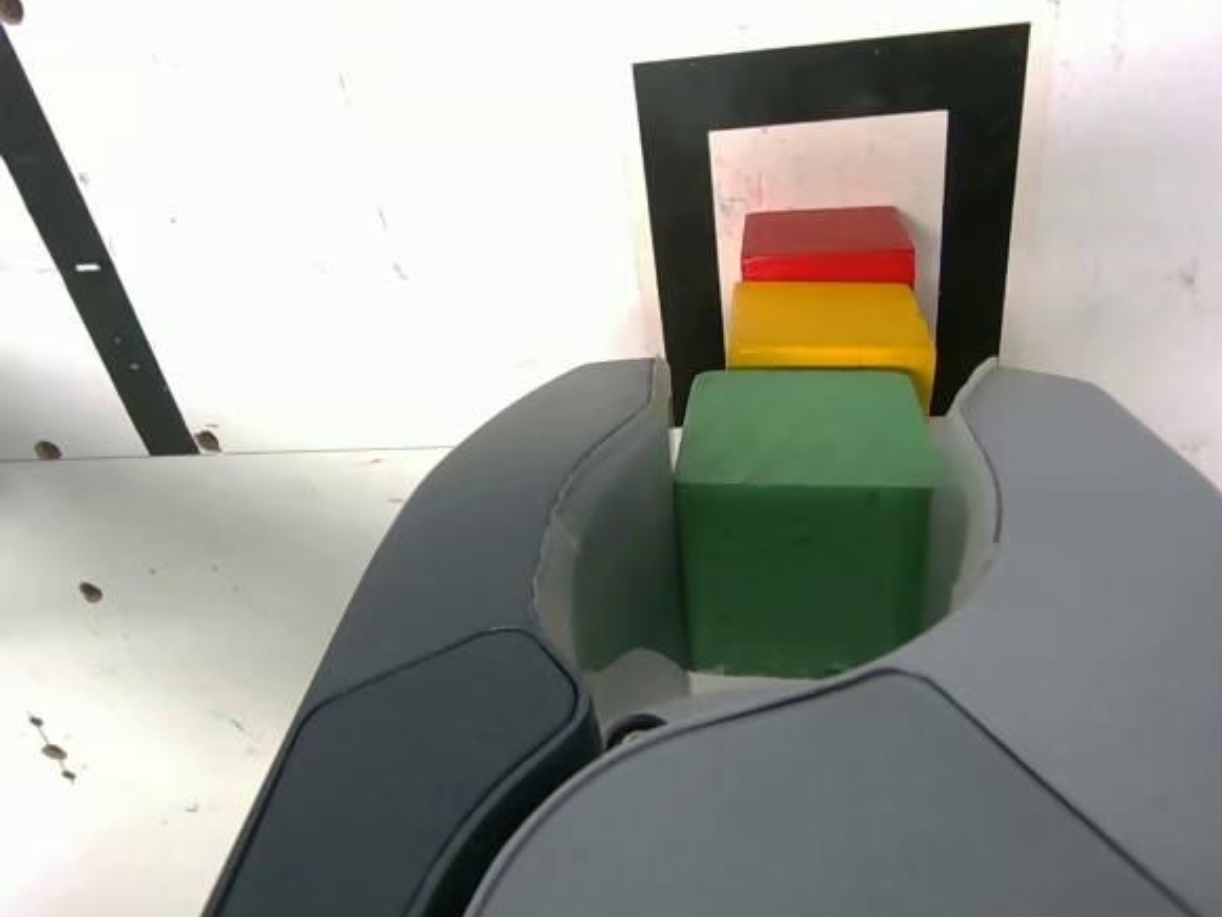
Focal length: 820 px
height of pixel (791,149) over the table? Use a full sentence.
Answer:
Pixel (791,149) is 0.0 centimeters above the table.
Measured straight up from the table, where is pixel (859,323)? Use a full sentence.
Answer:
Measured up from the table, pixel (859,323) is at 6.4 centimeters.
